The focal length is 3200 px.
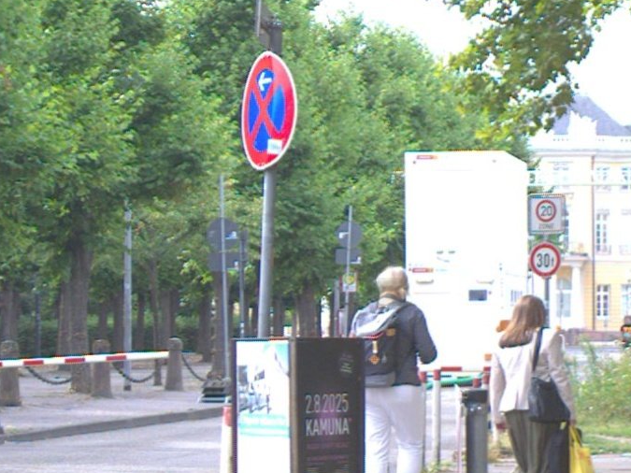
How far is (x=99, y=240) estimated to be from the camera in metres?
60.2

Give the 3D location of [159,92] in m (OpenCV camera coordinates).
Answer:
(-2.58, -2.37, 53.00)

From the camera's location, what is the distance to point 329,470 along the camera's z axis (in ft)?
52.6

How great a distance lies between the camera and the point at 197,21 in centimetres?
6079

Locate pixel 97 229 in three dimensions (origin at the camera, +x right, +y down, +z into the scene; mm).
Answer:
(-4090, -127, 60211)

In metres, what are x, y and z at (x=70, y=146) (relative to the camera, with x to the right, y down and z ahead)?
(-3.67, -1.34, 47.96)

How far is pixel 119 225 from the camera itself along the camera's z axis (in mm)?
60122

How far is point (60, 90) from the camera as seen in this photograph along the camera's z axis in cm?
4575

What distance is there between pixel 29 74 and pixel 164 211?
21.9m

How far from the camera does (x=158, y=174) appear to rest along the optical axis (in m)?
58.2

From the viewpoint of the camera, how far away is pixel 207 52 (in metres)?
72.9

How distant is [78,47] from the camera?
52.7m

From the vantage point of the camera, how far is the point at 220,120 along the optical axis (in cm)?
5927
